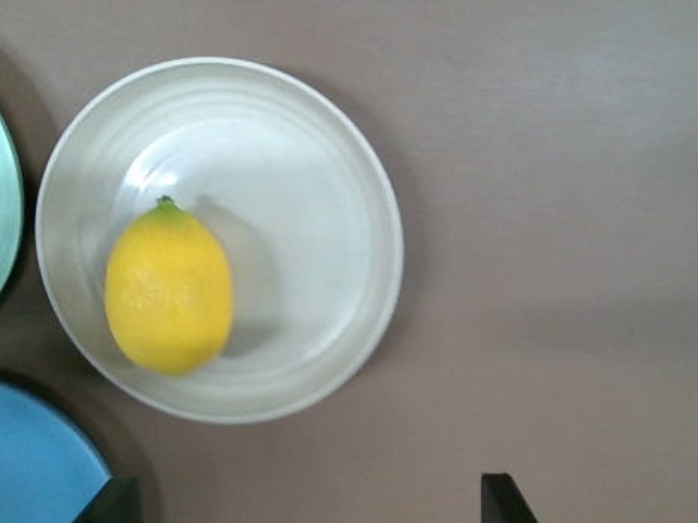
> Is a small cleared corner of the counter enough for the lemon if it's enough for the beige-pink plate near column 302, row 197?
yes
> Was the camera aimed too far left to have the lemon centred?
no
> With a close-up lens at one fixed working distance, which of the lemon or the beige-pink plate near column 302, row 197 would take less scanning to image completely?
the lemon
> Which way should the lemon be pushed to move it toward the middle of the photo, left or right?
right
